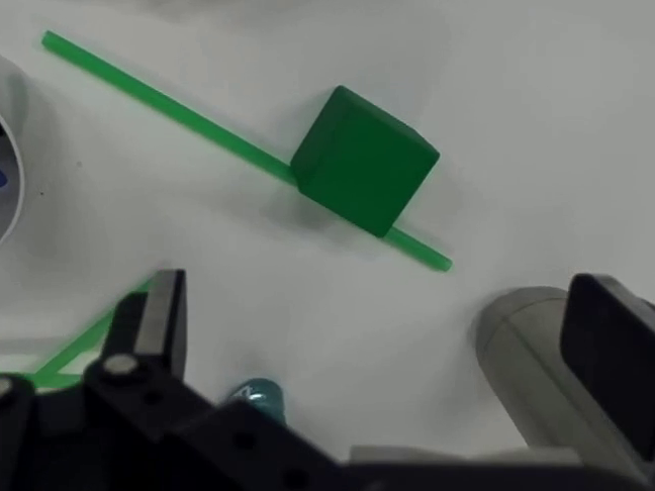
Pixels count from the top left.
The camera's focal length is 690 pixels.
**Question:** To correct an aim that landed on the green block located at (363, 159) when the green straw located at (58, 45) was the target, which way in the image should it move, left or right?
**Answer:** left

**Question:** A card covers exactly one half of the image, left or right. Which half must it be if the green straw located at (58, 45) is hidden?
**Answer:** left

